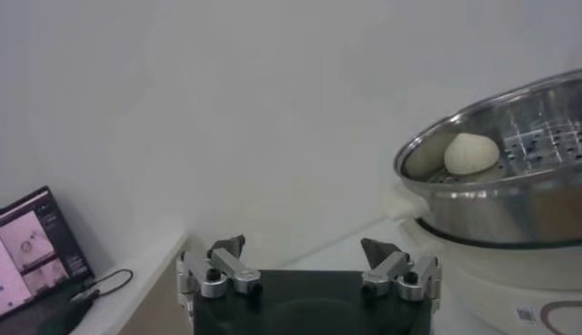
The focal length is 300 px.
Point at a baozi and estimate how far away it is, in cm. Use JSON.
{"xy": [470, 153], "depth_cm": 45.0}
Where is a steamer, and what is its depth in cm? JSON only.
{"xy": [509, 190], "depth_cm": 26.7}
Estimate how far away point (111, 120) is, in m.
0.701
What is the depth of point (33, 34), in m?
0.668
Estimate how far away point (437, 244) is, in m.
0.371
